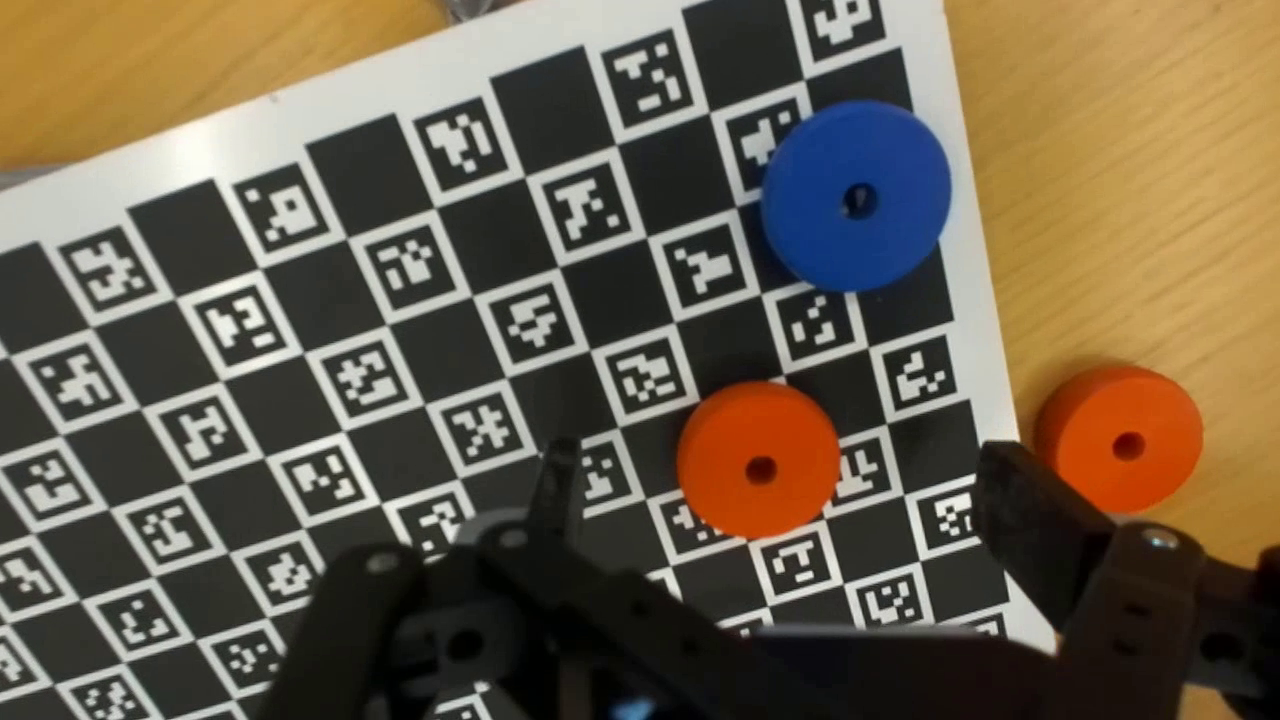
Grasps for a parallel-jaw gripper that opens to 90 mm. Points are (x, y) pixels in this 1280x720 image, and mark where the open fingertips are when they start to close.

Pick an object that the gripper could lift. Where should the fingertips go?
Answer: [[791, 328], [909, 48]]

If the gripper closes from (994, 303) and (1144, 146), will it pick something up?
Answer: No

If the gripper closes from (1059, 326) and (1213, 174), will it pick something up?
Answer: No

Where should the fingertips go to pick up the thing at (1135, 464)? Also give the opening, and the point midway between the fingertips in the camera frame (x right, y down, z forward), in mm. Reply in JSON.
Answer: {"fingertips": [[1051, 515], [1185, 333]], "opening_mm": 55, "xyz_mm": [120, 16, 186]}

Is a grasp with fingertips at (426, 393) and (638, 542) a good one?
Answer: No

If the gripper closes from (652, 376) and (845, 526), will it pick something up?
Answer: Yes

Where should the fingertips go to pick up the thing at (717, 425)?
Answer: [[638, 496], [873, 404]]

